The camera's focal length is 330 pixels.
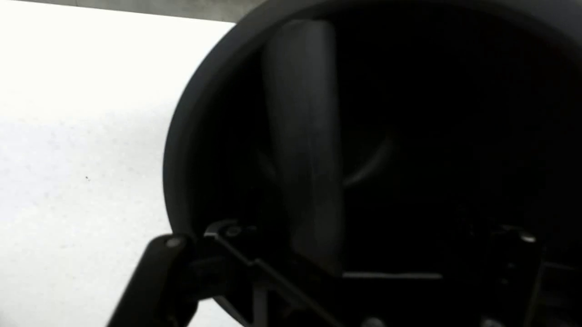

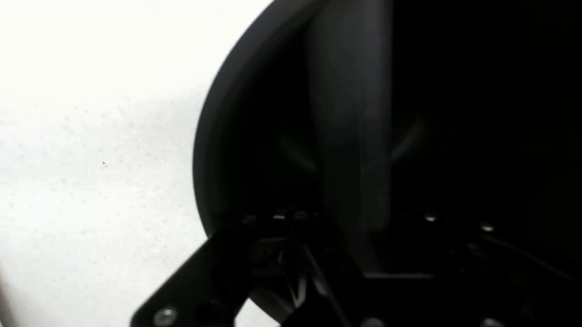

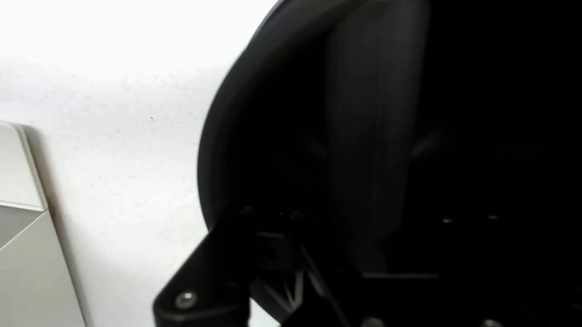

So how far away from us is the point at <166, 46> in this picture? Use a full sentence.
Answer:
The distance between the camera and the point at <166, 46> comes out to 11.0in.
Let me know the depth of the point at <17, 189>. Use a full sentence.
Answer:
From the viewpoint of this photo, the point at <17, 189> is 13.7in away.
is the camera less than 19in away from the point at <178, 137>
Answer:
Yes
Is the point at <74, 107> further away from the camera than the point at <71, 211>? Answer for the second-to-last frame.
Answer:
No
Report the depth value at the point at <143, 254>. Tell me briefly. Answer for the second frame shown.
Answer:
The point at <143, 254> lies at roughly 12.4in from the camera.
